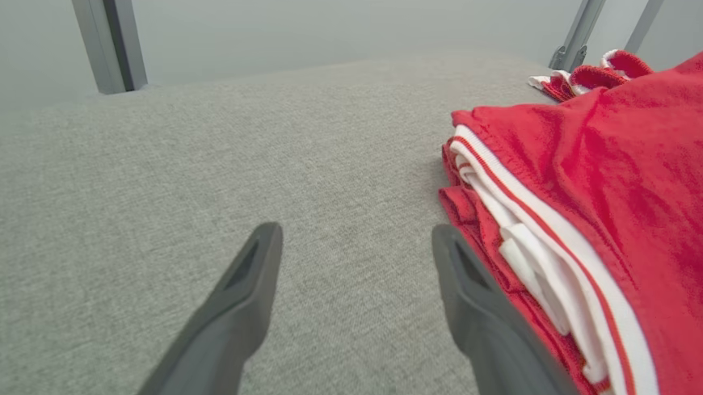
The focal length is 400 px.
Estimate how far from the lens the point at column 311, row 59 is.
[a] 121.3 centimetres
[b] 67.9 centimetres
[b]
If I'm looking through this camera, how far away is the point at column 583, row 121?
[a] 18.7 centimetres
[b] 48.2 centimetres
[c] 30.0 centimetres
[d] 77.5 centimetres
[a]
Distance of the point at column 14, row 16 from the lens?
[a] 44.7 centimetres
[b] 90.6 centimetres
[a]
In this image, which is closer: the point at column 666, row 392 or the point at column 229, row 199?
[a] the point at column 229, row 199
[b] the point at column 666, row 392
[b]
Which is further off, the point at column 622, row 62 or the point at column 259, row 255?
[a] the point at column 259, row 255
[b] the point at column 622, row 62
[b]
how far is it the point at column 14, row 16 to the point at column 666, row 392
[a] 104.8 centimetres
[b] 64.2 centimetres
[b]
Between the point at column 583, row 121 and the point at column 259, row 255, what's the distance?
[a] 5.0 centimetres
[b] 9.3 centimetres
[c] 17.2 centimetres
[c]
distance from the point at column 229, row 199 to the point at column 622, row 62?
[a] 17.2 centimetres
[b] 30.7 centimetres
[b]
